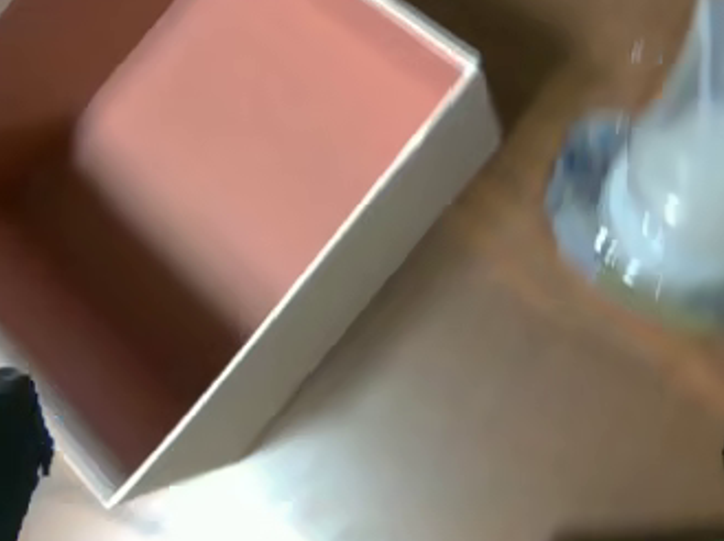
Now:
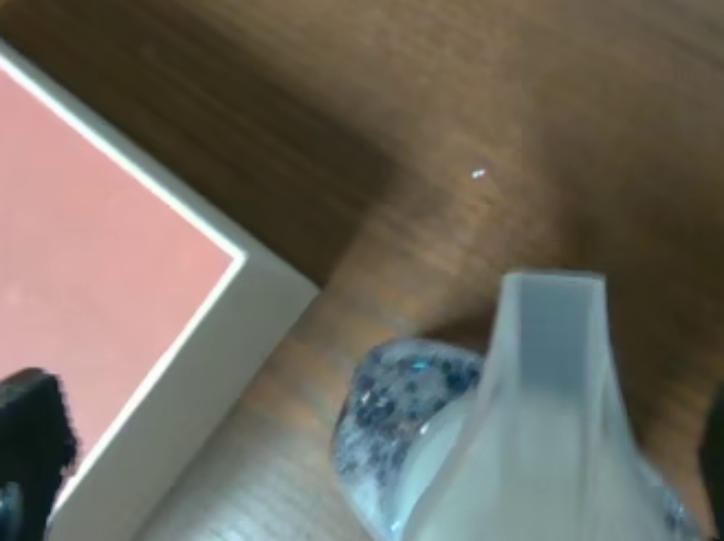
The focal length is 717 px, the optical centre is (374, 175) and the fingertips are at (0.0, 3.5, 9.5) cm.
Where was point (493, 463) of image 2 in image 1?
[689, 132]
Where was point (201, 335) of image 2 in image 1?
[439, 127]
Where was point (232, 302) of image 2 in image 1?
[460, 106]
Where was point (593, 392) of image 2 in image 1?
out of view
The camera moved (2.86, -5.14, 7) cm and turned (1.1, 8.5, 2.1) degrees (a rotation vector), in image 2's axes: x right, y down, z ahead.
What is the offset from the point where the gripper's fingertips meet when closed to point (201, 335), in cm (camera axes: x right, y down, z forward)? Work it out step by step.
Match in image 1: (439, 127)
Lens distortion: small
With the camera's turn undone = (439, 127) rotated by (-1.1, -8.5, -2.1) degrees = (331, 141)
Disparity in y = 141 − 335 = -194 px
Pixels from centre = 141 − 175 = -34 px
Depth = (focal length × move down − pixels from centre × move ahead) ÷ disparity = (717 × (-5.14) − (-34) × 7) ÷ (-194) = (-3685.38 − (-238)) ÷ (-194) = -3447.38 ÷ (-194) = 17.8 cm
Right of the camera = (x − centre x) × depth ÷ focal length = (201 − 374) × 17.8 ÷ 717 = -4.3 cm
Down from the camera = (y − centre y) × depth ÷ focal length = (335 − 175) × 17.8 ÷ 717 = 4.0 cm
From the fingertips = (right, down, depth) − fingertips = (-4.3, 4.0, 17.8) − (0.0, 3.5, 9.5) = (-4.3, 0.5, 8.3) cm
Is that point where the fingertips would close? no
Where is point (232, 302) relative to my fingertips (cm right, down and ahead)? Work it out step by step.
Match in image 1: (460, 106)
Lens distortion: small
With the camera's turn undone = (460, 106) rotated by (-1.1, -8.5, -2.1) degrees = (351, 119)
Disparity in y = 119 − 302 = -183 px
Pixels from centre = 119 − 175 = -56 px
Depth = (focal length × move down − pixels from centre × move ahead) ÷ disparity = (717 × (-5.14) − (-56) × 7) ÷ (-183) = (-3685.38 − (-392)) ÷ (-183) = -3293.38 ÷ (-183) = 18.0 cm
Right of the camera = (x − centre x) × depth ÷ focal length = (232 − 374) × 18.0 ÷ 717 = -3.6 cm
Down from the camera = (y − centre y) × depth ÷ focal length = (302 − 175) × 18.0 ÷ 717 = 3.2 cm
From the fingertips = (right, down, depth) − fingertips = (-3.6, 3.2, 18.0) − (0.0, 3.5, 9.5) = (-3.6, -0.3, 8.5) cm
Is that point where the fingertips would close? no
